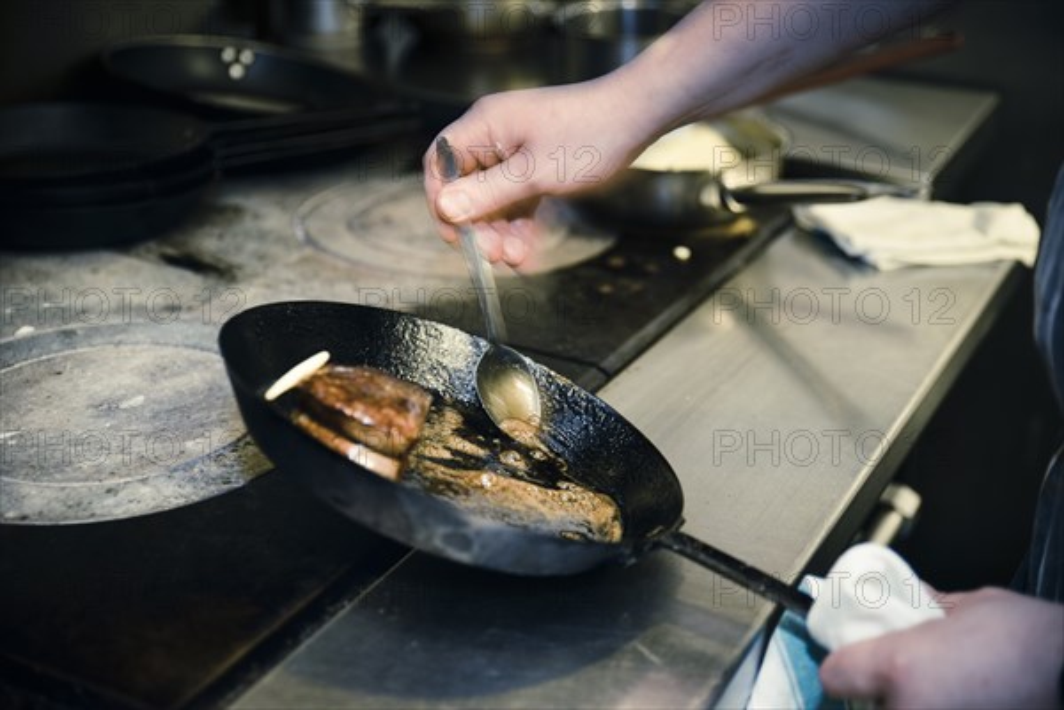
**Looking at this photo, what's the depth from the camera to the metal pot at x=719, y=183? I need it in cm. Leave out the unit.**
141

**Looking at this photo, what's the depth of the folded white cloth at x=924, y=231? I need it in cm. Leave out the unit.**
144

